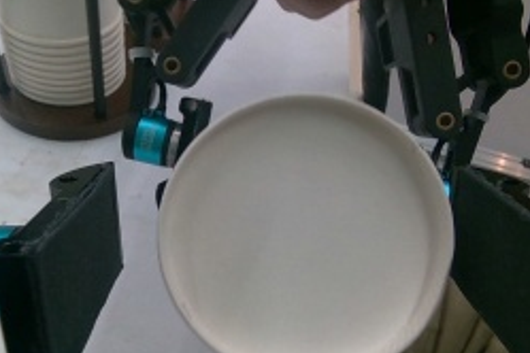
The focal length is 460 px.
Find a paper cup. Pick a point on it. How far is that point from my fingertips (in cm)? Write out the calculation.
Where the fingertips would meet: pixel (280, 217), depth ≈ 11.4 cm
Paper cup: pixel (307, 226), depth ≈ 8.9 cm
Forward = object depth - fingertip depth = 8.9 - 11.4 = -2.5 cm
Right of the fingertips ≈ 0.3 cm
Down from the fingertips ≈ 0.0 cm
Straight-line distance = sqrt(forward^2 + right^2 + down^2) = sqrt((-2.5)^2 + 0.3^2 + 0.0^2) = 2.5 cm
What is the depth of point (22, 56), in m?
0.262
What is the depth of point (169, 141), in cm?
14.2
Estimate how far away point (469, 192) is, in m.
0.094
